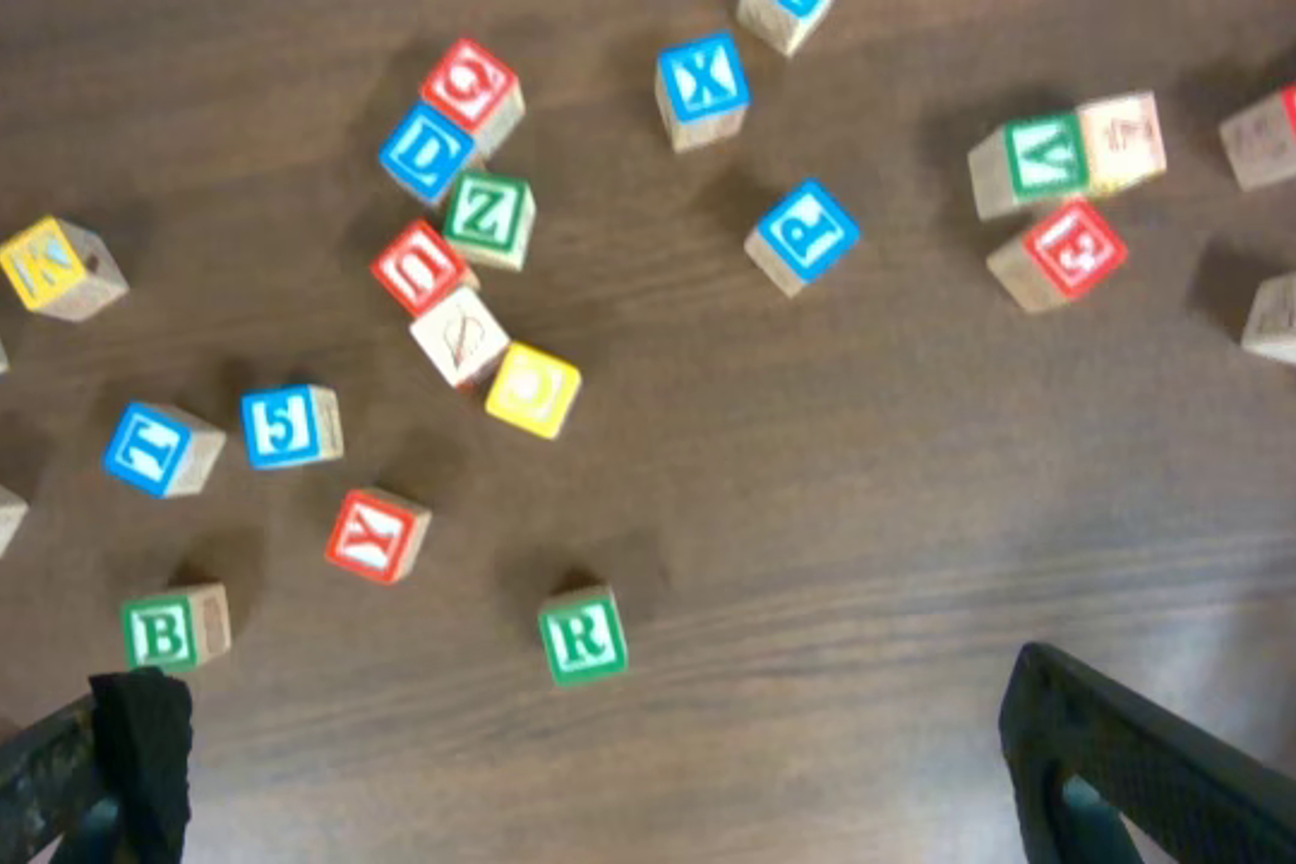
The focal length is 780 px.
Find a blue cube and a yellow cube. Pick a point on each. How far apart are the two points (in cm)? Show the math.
Blue cube: at (291, 418), depth ≈ 32.0 cm
Yellow cube: at (536, 385), depth ≈ 31.5 cm
Difference across the image ≈ 10.2 cm
Depth difference = 32.0 - 31.5 = 0.5 cm
Distance = √(difference across the image² + depth difference²) = √(10.2² + 0.5²) = 10.2 cm
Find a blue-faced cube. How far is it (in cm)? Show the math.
Position in the image: (702, 80)
Edges: (658, 105), (745, 78)
Size in the image = √((745 - 658)² + (105 - 78)²) = 91 px
Actual size ≈ 3.6 cm
Depth = focal length × actual size / size in the image = 780 × 3.6 / 91 = 30.9 cm
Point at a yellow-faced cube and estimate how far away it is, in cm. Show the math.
Position in the image: (56, 262)
Edges: (19, 296), (104, 246)
Size in the image = √((104 - 19)² + (296 - 246)²) = 99 px
Actual size ≈ 4.1 cm
Depth = focal length × actual size / size in the image = 780 × 4.1 / 99 = 32.3 cm
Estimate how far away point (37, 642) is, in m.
0.355
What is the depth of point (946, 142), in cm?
33.8
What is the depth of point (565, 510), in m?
0.343
